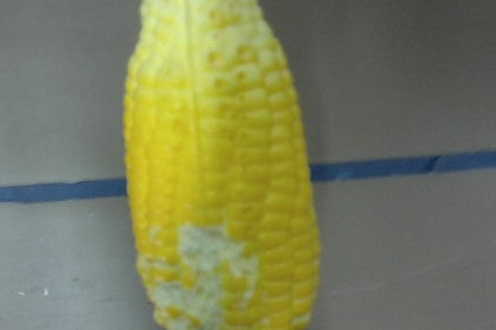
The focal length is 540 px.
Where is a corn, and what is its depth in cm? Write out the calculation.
Position in the image: (227, 231)
Edge pixels: (128, 175), (306, 154)
Apparent size = sqrt((306 - 128)^2 + (175 - 154)^2) = 179 px
Physical size ≈ 4.3 cm
Distance from the camera = focal length * physical size / apparent size = 540 * 4.3 / 179 = 13.0 cm
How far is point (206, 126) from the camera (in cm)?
12.0
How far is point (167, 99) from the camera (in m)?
0.122
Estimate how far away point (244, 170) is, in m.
0.121
